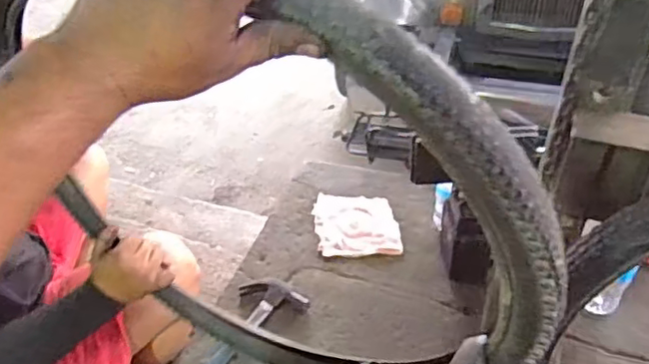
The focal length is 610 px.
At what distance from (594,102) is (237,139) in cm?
224.8

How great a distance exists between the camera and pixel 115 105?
12.80 inches

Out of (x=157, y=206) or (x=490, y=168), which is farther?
(x=157, y=206)

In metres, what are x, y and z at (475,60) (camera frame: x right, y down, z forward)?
(0.633, -0.516, 2.605)

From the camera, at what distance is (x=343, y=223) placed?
1.341 m

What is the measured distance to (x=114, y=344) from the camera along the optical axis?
3.012 ft

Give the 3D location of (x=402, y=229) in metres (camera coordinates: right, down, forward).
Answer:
(0.167, 0.103, 1.343)

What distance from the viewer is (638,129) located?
0.742 metres

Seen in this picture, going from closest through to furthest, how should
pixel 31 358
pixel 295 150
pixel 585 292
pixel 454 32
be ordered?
1. pixel 585 292
2. pixel 31 358
3. pixel 454 32
4. pixel 295 150

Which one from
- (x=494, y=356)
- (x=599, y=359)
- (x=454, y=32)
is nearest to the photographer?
(x=494, y=356)

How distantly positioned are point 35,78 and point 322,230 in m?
1.039

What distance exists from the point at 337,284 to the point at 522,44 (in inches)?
65.97

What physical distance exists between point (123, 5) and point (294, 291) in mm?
948

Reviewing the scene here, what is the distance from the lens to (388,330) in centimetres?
113.9

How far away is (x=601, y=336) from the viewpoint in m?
1.159

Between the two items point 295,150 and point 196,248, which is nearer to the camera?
point 196,248

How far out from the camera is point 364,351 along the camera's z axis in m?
1.105

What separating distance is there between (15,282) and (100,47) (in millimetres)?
694

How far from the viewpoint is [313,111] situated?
114.88 inches

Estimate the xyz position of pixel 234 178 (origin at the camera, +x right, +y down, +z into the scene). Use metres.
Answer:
(-0.417, -0.019, 2.763)

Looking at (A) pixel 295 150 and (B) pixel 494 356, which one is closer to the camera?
(B) pixel 494 356

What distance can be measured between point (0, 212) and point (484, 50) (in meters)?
2.488

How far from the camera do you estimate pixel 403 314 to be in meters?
1.170
